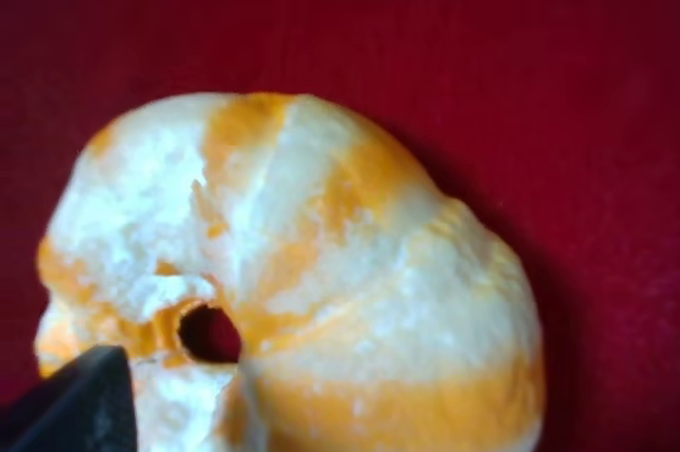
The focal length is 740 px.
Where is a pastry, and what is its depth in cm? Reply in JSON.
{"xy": [332, 302], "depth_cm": 12.8}
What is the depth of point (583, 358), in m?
0.179
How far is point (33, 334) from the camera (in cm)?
17.1
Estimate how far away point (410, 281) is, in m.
0.130
